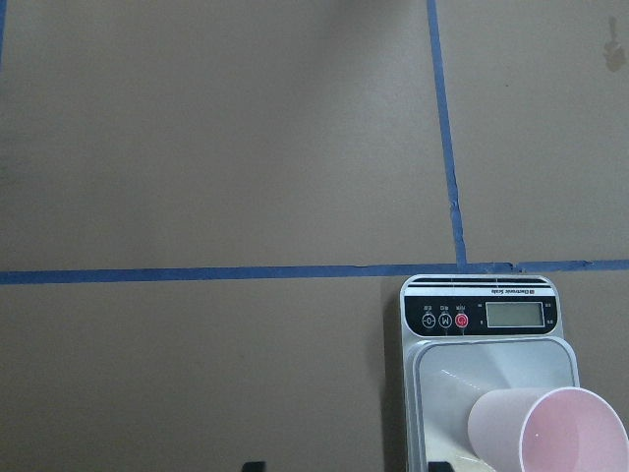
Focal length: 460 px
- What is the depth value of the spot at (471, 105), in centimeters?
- approximately 45.1 cm
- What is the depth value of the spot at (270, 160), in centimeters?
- approximately 40.3 cm
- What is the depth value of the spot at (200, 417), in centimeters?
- approximately 35.1 cm
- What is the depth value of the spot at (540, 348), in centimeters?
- approximately 37.8 cm
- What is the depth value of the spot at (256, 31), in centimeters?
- approximately 42.5 cm
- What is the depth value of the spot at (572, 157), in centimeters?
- approximately 46.0 cm
